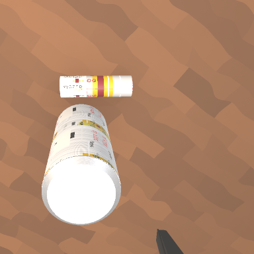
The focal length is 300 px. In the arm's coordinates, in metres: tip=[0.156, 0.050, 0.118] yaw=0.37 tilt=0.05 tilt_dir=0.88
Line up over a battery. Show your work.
Battery: pixel (96, 86)
Going straight down, the gripper lands at: (75, 195)
Offset right in the picture ≈ 0.018 m
Offset up in the picture ≈ 0.049 m
Picture right, in the arm's axes = (cos(yaw), sin(yaw)) = (cos(0.37), sin(0.37)) = (0.932, 0.362)
Picture up, in the arm's axes = (-sin(yaw), cos(yaw)) = (-0.362, 0.932)
Move = offset right · picture right + offset up · picture up = 0.018 · (0.932, 0.362) + 0.049 · (-0.362, 0.932) = (-0.001, 0.052) m
Target = tip + move = (0.156, 0.050) + (-0.001, 0.052) = (0.155, 0.102) m
Length of the move = √((-0.001)² + 0.052²) = 0.052 m
Lined up before moving (within 0.02 m)? 0.052 ≥ 0.02, so no
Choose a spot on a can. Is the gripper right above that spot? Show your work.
Can: pixel (80, 169)
Going straight down, the gripper lands at: (75, 195)
Offset right in the picture ≈ 0.004 m
Offset up in the picture ≈ 0.020 m
Picture right, in the arm's axes = (cos(yaw), sin(yaw)) = (cos(0.37), sin(0.37)) = (0.932, 0.362)
Picture up, in the arm's axes = (-sin(yaw), cos(yaw)) = (-0.362, 0.932)
Move = offset right · picture right + offset up · picture up = 0.004 · (0.932, 0.362) + 0.020 · (-0.362, 0.932) = (-0.004, 0.020) m
Target = tip + move = (0.156, 0.050) + (-0.004, 0.020) = (0.152, 0.070) m
Length of the move = √((-0.004)² + 0.020²) = 0.02040 m
Lined up (within 0.02 m)? 0.02040 ≥ 0.02, so no
